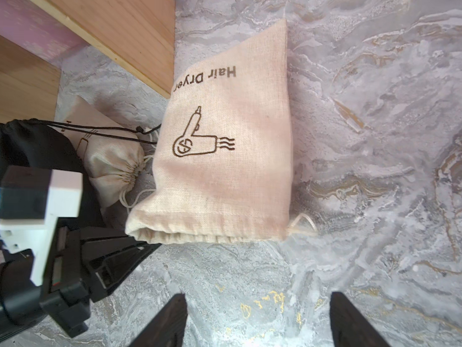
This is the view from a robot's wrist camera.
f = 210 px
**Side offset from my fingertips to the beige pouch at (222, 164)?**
0.036 m to the left

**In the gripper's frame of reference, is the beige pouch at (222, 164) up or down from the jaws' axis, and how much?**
0.008 m up

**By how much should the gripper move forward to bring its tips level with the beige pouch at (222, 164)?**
0.142 m

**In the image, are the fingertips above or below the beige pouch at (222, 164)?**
below

